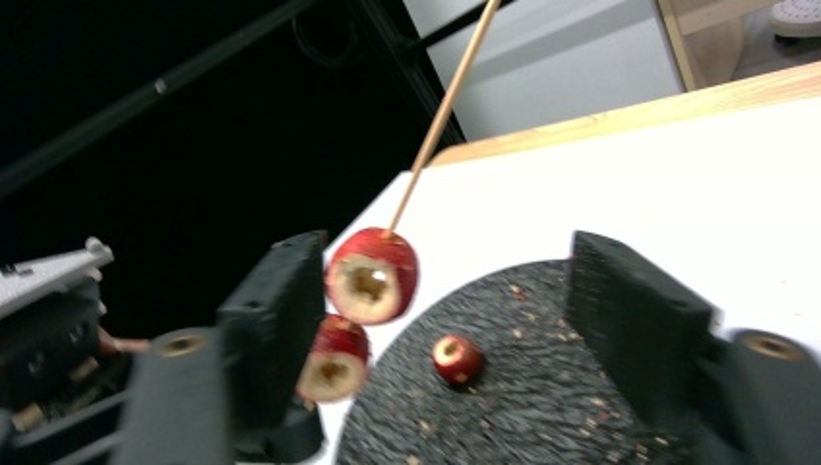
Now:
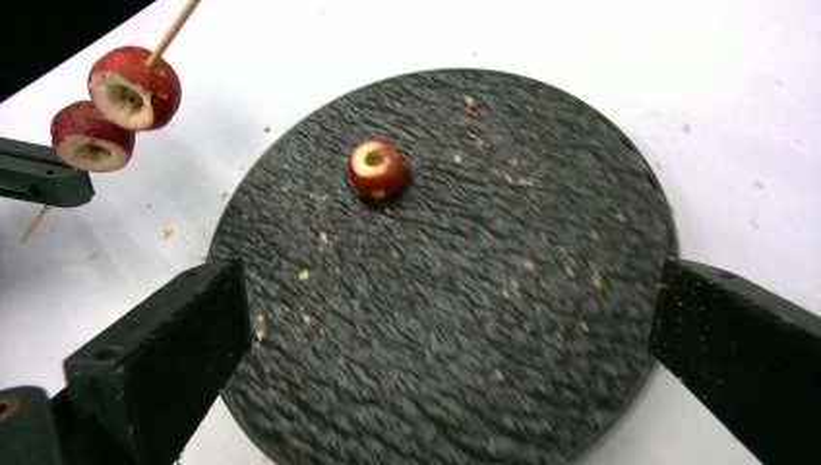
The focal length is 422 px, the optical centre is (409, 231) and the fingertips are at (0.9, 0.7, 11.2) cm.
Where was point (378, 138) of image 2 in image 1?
[452, 335]
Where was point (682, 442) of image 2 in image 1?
out of view
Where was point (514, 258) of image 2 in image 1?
[584, 400]
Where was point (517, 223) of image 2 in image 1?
[579, 370]
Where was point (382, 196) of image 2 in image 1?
[465, 379]
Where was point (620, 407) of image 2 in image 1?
out of view
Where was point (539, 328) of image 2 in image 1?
[623, 455]
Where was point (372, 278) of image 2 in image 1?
[470, 450]
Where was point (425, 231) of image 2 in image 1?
[505, 398]
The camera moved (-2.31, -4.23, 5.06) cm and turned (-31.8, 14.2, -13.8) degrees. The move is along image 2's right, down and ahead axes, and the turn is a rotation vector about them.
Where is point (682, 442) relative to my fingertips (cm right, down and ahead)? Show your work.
Same point in image 1: out of view, so can't triangulate
Depth ≈ 14.9 cm
Right of the camera ≈ 9.8 cm
Down from the camera ≈ 7.5 cm
From the fingertips = (right, down, depth) - fingertips = (9.8, 7.5, 14.9) - (0.9, 0.7, 11.2) = (8.9, 6.8, 3.7) cm
Would the fingertips close on that exact spot? no
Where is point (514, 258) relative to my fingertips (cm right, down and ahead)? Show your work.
Same point in image 1: (584, 400)
Lens distortion: small
Without the rotation = (584, 400) rotated by (31.8, -14.2, 13.8) degrees = (449, 175)
Shift in y = 175 - 258 = -83 px
Pixels from centre = 175 - 231 = -56 px
Depth = (focal length * move down - pixels from centre * move ahead) / shift = (422 * (-4.23) - (-56) * 5.06) / (-83) = (-1785.06 - (-283.36)) / (-83) = -1501.7 / (-83) = 18.1 cm
Right of the camera = (x - centre x) * depth / focal length = (514 - 409) * 18.1 / 422 = 4.5 cm
Down from the camera = (y - centre y) * depth / focal length = (258 - 231) * 18.1 / 422 = 1.2 cm
From the fingertips = (right, down, depth) - fingertips = (4.5, 1.2, 18.1) - (0.9, 0.7, 11.2) = (3.6, 0.5, 6.9) cm
Would the fingertips close on that exact spot? no
